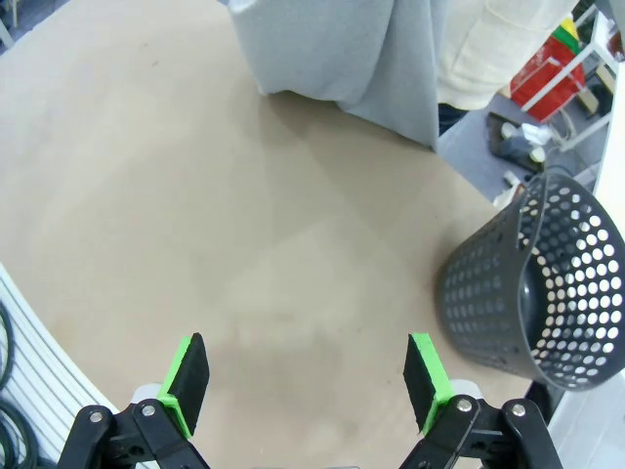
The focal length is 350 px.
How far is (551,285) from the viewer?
18.47 inches

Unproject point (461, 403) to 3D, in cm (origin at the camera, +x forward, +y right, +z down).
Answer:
(9.0, 4.3, 4.6)

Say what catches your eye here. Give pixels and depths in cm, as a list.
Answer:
- basket (547,294): 47.8 cm
- training pants (332,50): 36.8 cm

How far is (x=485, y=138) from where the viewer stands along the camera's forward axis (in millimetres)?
1705

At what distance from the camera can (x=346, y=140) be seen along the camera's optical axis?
51.8cm

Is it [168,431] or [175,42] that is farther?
[175,42]

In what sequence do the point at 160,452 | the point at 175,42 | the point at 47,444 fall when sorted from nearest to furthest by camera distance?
the point at 160,452 → the point at 47,444 → the point at 175,42

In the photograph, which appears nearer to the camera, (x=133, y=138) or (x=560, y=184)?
(x=560, y=184)

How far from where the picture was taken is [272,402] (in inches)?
16.32

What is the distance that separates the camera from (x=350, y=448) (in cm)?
41.4

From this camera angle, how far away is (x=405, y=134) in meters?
0.521

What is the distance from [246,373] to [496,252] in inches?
12.70

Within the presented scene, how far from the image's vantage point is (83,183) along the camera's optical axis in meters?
0.437

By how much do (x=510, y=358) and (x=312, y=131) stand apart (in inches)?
15.94

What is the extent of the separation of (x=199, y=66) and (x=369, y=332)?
0.488 metres

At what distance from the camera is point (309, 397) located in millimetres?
423

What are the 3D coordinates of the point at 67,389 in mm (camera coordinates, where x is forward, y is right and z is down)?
(371, -332, 196)

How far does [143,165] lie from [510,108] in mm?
2099
